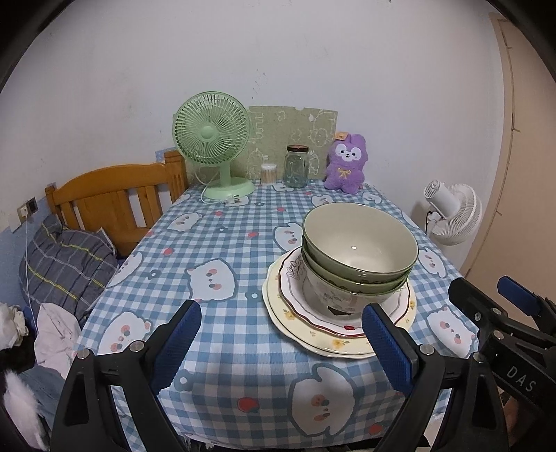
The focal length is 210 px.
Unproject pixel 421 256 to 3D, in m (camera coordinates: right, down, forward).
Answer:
(0.309, 0.029, 0.395)

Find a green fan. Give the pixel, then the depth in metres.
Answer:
(212, 132), 0.470 metres

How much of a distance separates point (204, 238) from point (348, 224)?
1.011ft

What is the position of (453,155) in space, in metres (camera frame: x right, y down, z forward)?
(0.845, -0.430, 0.721)

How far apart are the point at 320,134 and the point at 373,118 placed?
0.741 feet

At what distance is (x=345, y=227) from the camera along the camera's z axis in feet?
0.840

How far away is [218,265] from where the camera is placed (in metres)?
0.367

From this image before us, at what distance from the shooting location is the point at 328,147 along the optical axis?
0.724 metres

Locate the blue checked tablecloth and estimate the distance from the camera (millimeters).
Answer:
[222, 264], 367 millimeters

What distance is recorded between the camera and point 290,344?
0.241 metres

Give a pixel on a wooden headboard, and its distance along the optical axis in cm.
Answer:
(114, 195), 71.7 cm

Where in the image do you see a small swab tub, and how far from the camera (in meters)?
(268, 173), 0.695 meters

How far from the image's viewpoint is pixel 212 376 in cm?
19.8

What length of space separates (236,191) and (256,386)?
554 mm

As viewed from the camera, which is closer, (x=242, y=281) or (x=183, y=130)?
(x=242, y=281)

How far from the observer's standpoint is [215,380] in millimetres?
194

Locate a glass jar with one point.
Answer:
(296, 167)

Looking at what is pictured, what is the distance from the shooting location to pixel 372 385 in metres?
0.186

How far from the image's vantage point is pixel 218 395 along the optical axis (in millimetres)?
179

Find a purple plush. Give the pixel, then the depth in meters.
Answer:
(345,163), 0.654 meters

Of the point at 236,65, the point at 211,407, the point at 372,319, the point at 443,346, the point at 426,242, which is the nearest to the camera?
the point at 372,319

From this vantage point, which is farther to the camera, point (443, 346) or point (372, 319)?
point (443, 346)

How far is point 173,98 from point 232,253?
643mm
